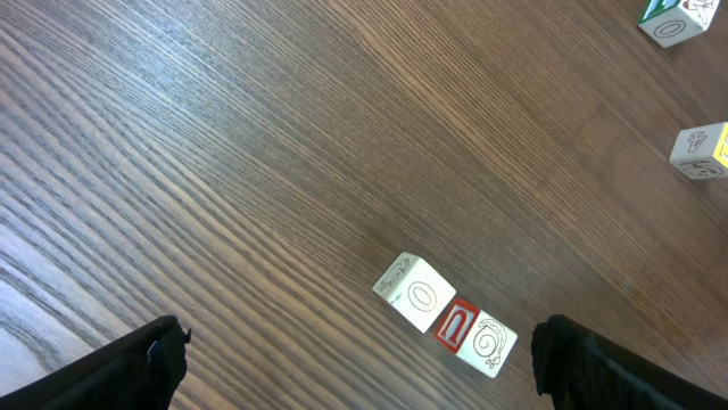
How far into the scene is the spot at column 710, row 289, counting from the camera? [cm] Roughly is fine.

About 30 cm.

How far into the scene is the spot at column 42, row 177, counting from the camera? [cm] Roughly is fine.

About 18 cm.

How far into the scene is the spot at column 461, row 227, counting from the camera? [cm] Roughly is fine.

About 24 cm.

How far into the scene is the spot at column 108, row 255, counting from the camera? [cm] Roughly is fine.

About 19 cm.

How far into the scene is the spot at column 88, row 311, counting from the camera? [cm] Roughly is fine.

About 19 cm.

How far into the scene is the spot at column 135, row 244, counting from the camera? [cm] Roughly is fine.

About 19 cm.

